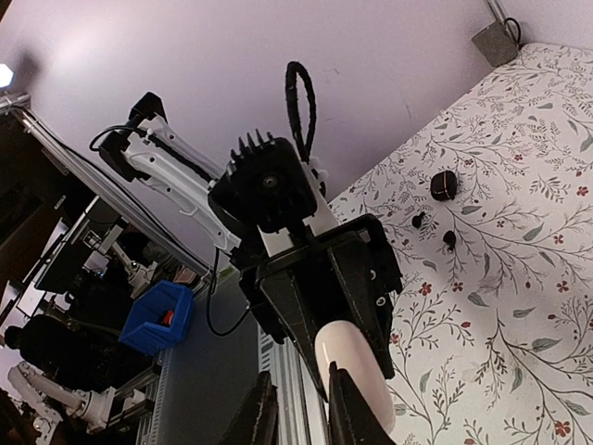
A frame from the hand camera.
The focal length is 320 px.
How far is pixel (x=256, y=105) from where the picture was taken? Roughly is fine. Reply in plain English. Answer: Looking through the camera, pixel (x=256, y=105) is about 65 centimeters away.
How far into the scene is pixel (x=399, y=80), counting from the camera? Roughly is fine. Reply in plain English. Answer: The depth at pixel (x=399, y=80) is 65 centimeters.
If I'm looking through this camera, how far away is pixel (x=186, y=152)? Roughly is fine. Reply in plain English. Answer: Along the camera's viewing axis, pixel (x=186, y=152) is 34 centimeters out.
Which is the far one, pixel (x=312, y=67) or pixel (x=522, y=312)? Reply in plain English. Answer: Of pixel (x=312, y=67) and pixel (x=522, y=312), the camera is farther from pixel (x=312, y=67).
How far is pixel (x=357, y=68) from where the picture was taken? Roughly is fine. Reply in plain English. Answer: As far as I can tell, pixel (x=357, y=68) is 63 centimeters from the camera.
Now find how far pixel (x=357, y=68) is from pixel (x=256, y=105). Roughly is fine. Reply in plain English. Answer: A string stretched from pixel (x=256, y=105) to pixel (x=357, y=68) would measure 24 centimeters.
So how far away from us is pixel (x=437, y=33) in this picture? Roughly is fine. Reply in plain English. Answer: From the lens, pixel (x=437, y=33) is about 59 centimeters away.
